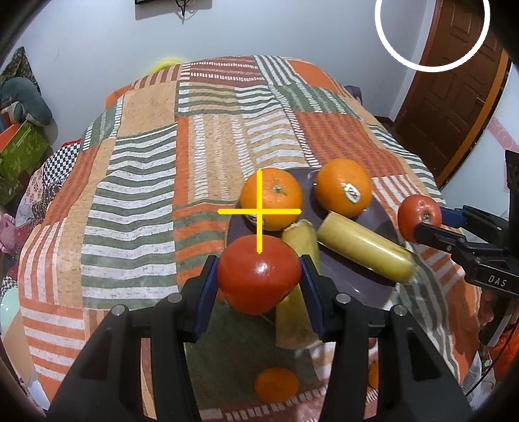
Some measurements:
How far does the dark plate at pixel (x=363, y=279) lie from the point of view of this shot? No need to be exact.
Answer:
I'd say 7 inches.
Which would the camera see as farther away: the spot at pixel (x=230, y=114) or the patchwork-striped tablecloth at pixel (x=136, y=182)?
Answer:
The farther one is the spot at pixel (x=230, y=114).
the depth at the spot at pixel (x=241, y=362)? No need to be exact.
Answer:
Approximately 5 inches.
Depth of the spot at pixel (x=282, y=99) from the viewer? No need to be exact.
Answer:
The depth is 14 inches.
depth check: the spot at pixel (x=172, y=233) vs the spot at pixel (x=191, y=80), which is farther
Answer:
It would be the spot at pixel (x=191, y=80).
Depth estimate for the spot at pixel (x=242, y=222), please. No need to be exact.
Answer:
8 inches from the camera.
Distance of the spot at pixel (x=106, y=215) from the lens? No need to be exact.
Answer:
It's 8 inches away.
